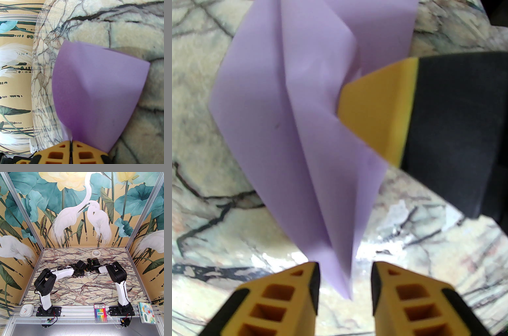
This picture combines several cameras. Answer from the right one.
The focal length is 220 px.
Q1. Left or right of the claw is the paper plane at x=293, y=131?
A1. left

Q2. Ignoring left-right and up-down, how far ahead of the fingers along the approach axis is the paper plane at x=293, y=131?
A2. 4 centimeters

